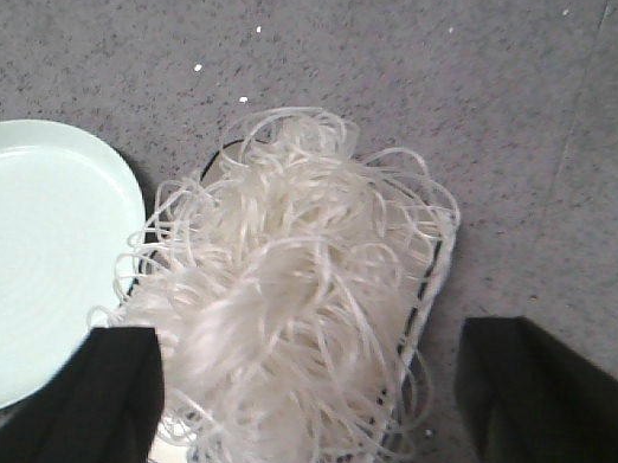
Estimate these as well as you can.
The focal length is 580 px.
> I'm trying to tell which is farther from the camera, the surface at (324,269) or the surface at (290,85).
the surface at (290,85)
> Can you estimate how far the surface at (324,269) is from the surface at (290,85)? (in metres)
around 0.210 m
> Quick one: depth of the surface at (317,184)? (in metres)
around 0.258 m
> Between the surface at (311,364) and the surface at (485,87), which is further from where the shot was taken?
the surface at (485,87)
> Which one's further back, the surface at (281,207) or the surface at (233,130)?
the surface at (233,130)
